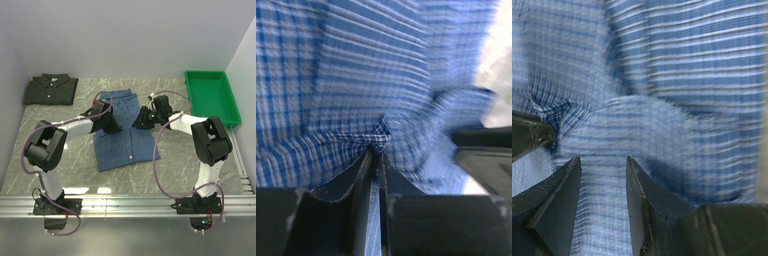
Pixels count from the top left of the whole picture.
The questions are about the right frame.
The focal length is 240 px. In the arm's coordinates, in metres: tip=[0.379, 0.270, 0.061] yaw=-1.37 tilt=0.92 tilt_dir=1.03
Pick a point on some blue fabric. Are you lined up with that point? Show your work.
Blue fabric: pixel (685, 80)
Where the gripper would land if lowered vertically: (621, 155)
Error right in the image ≈ 0.032 m
Error up in the image ≈ 0.051 m
Image right, in the arm's axes = (cos(yaw), sin(yaw)) = (cos(-1.37), sin(-1.37)) = (0.199, -0.980)
Image up, in the arm's axes = (-sin(yaw), cos(yaw)) = (0.980, 0.199)
Move = error right * image right + error up * image up = 0.032 * (0.199, -0.980) + 0.051 * (0.980, 0.199) = (0.056, -0.021) m
Goal = tip + move = (0.379, 0.270) + (0.056, -0.021) = (0.435, 0.249) m
Distance to move = sqrt(0.056^2 + (-0.021)^2) = 0.060 m
Lined up (within 0.02 m)? 0.060 >= 0.02, so no
